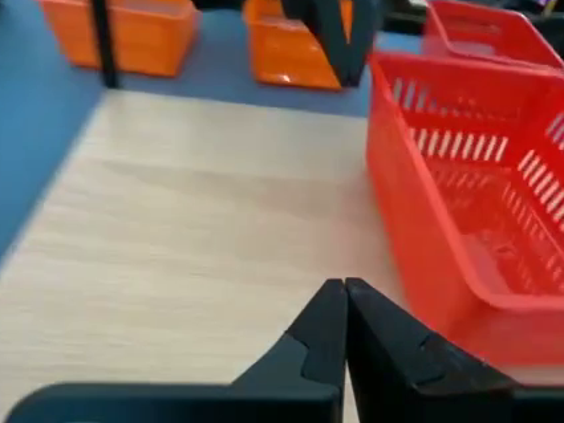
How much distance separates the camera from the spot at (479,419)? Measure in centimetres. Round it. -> 4 centimetres
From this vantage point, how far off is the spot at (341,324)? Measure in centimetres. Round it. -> 8 centimetres
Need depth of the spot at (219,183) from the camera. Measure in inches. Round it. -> 9 inches
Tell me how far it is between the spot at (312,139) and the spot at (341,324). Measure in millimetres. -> 186 millimetres
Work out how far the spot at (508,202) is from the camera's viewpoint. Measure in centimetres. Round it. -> 24 centimetres
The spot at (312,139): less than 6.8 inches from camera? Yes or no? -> no
